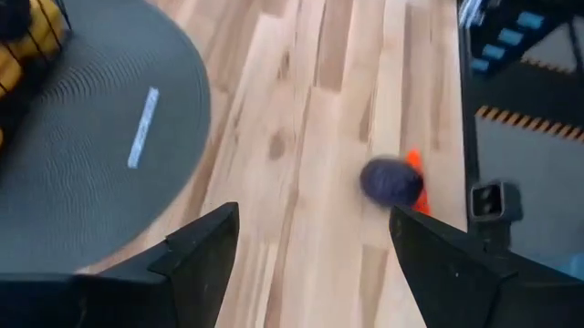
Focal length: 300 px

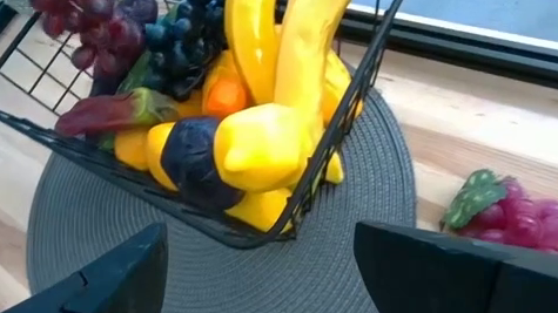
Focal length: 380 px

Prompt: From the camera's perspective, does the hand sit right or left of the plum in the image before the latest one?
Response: left

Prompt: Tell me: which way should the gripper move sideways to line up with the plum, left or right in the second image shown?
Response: left

